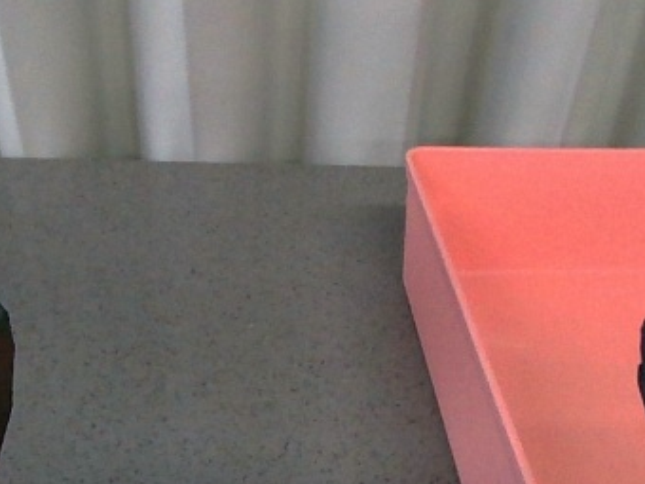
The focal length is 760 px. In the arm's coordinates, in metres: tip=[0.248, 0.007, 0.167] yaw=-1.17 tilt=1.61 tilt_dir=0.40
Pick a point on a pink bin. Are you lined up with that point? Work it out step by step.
Pink bin: pixel (439, 319)
Going straight down, the gripper lands: below the picture
Gap right in the picture ≈ 0.096 m
Gap up in the picture ≈ 0.265 m
Picture right, in the arm's axes = (cos(yaw), sin(yaw)) = (cos(-1.17), sin(-1.17)) = (0.390, -0.921)
Picture up, in the arm's axes = (-sin(yaw), cos(yaw)) = (0.921, 0.390)
Move = gap right · picture right + gap up · picture up = 0.096 · (0.390, -0.921) + 0.265 · (0.921, 0.390) = (0.282, 0.015) m
New position = tip + move = (0.248, 0.007) + (0.282, 0.015) = (0.530, 0.022) m
Distance to move = √(0.282² + 0.015²) = 0.282 m
Lined up (within 0.02 m)? 0.282 ≥ 0.02, so no
